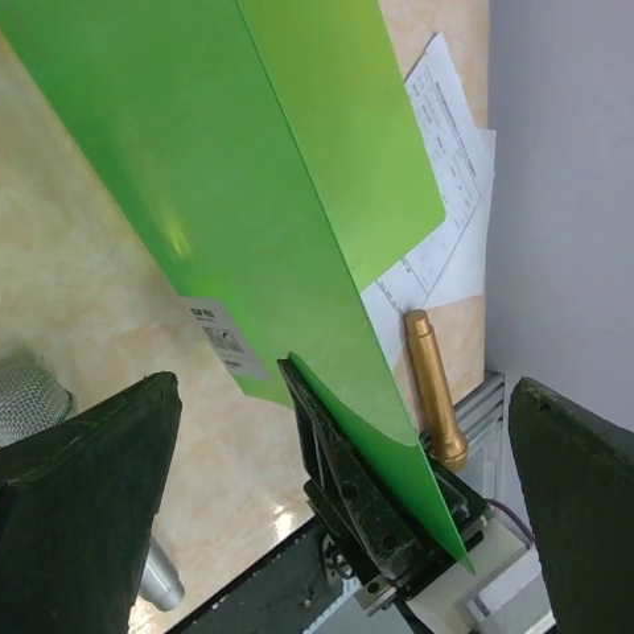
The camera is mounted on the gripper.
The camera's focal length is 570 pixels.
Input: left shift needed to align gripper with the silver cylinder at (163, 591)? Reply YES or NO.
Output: YES
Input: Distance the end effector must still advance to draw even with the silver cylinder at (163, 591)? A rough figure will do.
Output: approx. 0.04 m
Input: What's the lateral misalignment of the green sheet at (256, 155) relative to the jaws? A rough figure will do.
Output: left: 0.03 m
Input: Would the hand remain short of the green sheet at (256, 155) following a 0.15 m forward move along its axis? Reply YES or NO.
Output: NO
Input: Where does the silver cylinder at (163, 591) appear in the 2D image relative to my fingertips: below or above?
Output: below
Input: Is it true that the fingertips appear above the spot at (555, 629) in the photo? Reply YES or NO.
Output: YES
